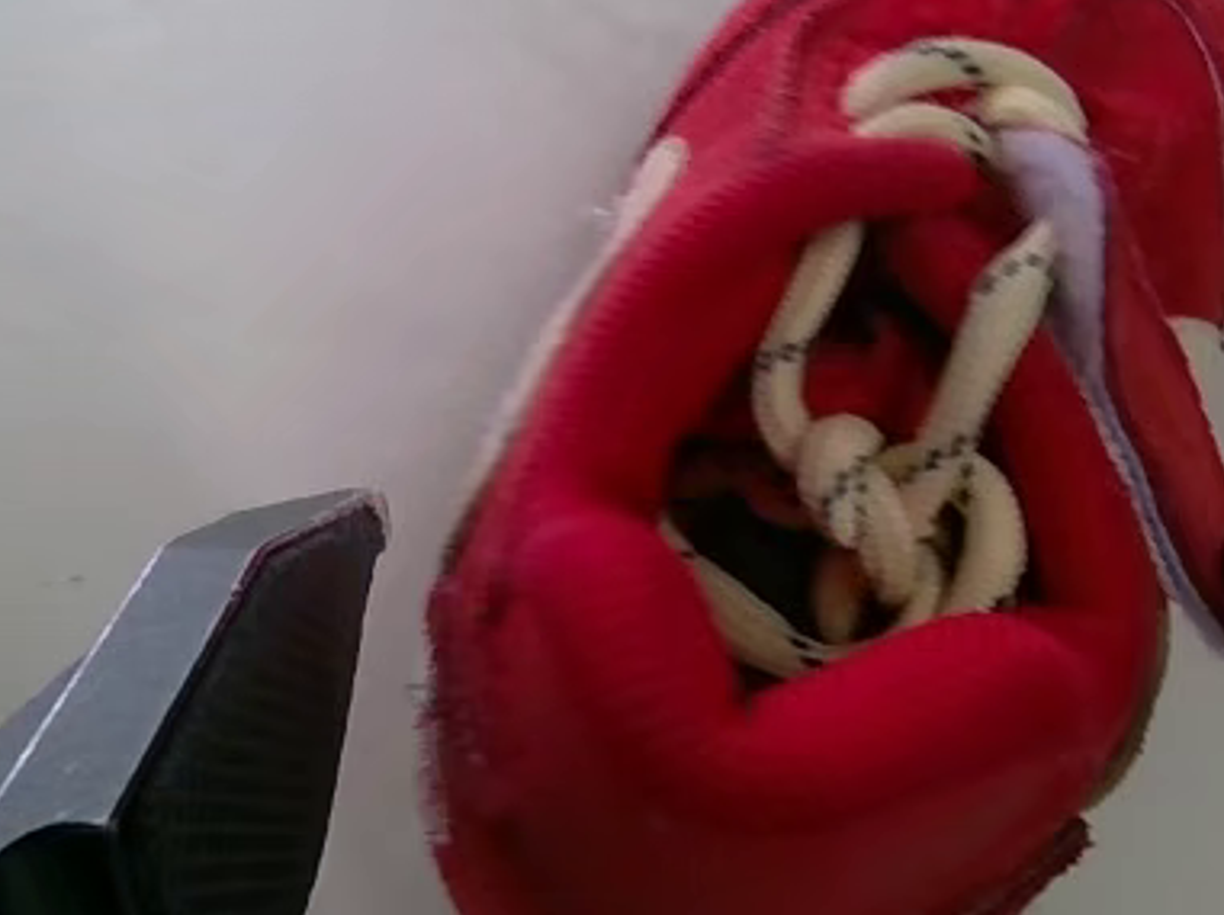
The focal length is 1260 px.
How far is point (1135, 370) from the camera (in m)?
0.101
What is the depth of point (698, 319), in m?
0.095
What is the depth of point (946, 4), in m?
0.134
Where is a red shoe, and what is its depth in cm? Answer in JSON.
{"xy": [724, 836], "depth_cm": 7.9}
